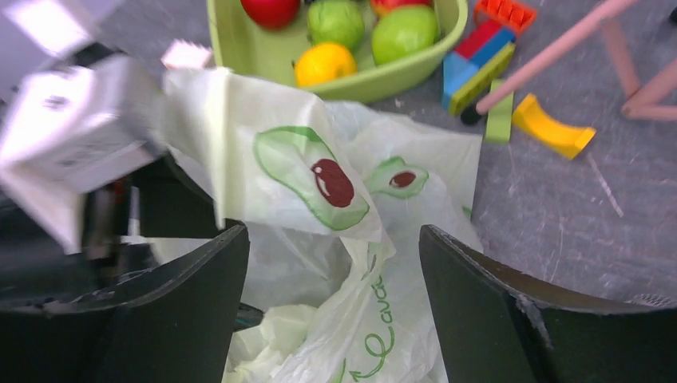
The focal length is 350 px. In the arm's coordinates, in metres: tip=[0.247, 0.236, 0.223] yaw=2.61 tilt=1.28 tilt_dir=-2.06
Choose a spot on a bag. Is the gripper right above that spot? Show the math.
Bag: pixel (334, 175)
Spot straight below the gripper: (367, 291)
Gap right in the picture ≈ 0.000 m
Gap up in the picture ≈ 0.030 m
Picture right, in the arm's axes = (cos(yaw), sin(yaw)) = (cos(2.61), sin(2.61)) = (-0.862, 0.507)
Picture up, in the arm's axes = (-sin(yaw), cos(yaw)) = (-0.507, -0.862)
Move = gap right × picture right + gap up × picture up = 0.000 × (-0.862, 0.507) + 0.030 × (-0.507, -0.862) = (-0.015, -0.026) m
Target = tip + move = (0.247, 0.236) + (-0.015, -0.026) = (0.232, 0.210) m
Distance to move = √((-0.015)² + (-0.026)²) = 0.030 m
Lined up (within 0.02 m)? 0.030 ≥ 0.02, so no
